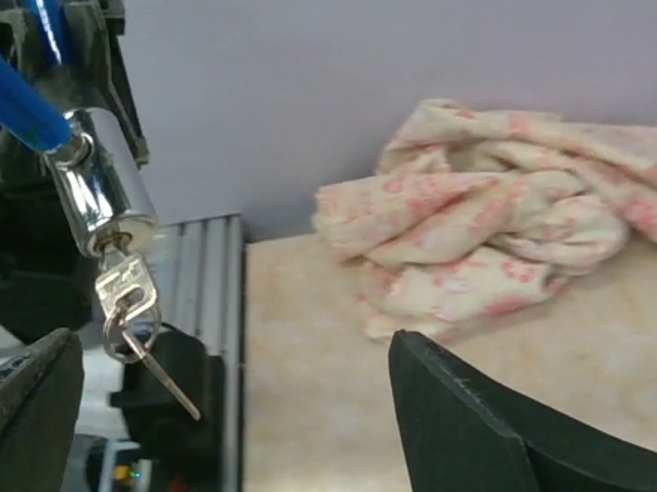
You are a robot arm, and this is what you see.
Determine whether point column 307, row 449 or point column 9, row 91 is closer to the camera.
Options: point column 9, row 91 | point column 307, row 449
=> point column 9, row 91
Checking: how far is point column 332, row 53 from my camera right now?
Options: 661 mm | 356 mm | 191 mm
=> 661 mm
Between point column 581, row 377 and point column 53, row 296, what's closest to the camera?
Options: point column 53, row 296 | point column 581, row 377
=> point column 53, row 296
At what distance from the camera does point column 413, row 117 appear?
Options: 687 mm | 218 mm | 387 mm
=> 687 mm
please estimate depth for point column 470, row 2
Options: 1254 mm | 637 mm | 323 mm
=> 637 mm
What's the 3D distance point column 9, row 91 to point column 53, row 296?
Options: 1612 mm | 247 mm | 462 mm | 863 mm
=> 247 mm
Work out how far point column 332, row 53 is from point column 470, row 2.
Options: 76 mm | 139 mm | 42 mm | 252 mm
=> 139 mm
